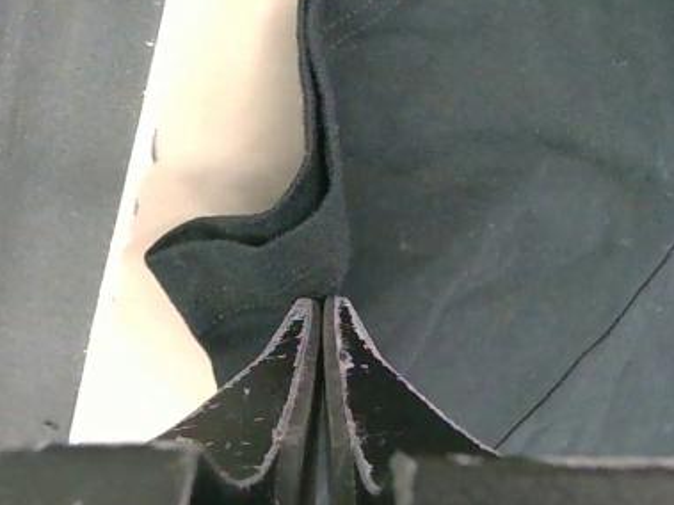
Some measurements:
Of the spot at pixel (449,287) and the spot at pixel (265,256), nearest the camera position is the spot at pixel (265,256).
The spot at pixel (514,333) appears at a camera distance of 23 centimeters.
The depth gap between the spot at pixel (297,226) and the farther spot at pixel (493,255) is 4 centimeters.
Measured from the camera, the spot at pixel (619,118) is 20 centimeters away.
The camera is separated from the spot at pixel (56,200) by 17 centimeters.
